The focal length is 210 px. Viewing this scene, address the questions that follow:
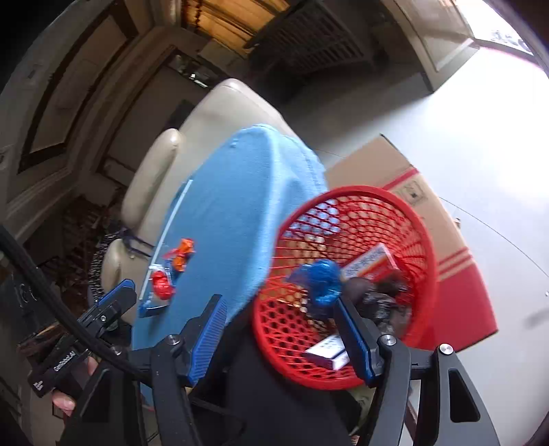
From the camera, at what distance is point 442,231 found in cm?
25.7

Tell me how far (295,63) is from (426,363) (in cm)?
266.3

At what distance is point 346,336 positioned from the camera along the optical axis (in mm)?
91

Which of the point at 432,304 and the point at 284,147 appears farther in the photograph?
the point at 284,147

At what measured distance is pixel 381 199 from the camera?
219mm

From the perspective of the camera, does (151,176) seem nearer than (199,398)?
No

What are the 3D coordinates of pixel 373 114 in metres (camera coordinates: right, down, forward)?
(0.621, -0.827, 1.085)

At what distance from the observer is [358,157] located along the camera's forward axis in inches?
16.98

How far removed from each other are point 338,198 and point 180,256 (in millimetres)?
343

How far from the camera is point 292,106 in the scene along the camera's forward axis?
206.8 cm

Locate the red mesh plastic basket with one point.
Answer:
[425, 240]

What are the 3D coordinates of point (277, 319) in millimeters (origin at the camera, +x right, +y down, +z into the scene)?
(-1, 112, 290)

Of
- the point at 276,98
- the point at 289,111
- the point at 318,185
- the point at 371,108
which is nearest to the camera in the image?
the point at 318,185

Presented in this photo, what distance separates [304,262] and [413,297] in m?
0.188

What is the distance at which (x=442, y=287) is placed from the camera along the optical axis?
0.753 ft

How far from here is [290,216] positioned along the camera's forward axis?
310 mm

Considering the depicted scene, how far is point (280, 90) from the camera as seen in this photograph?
217.3cm

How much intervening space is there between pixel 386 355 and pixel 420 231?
147mm
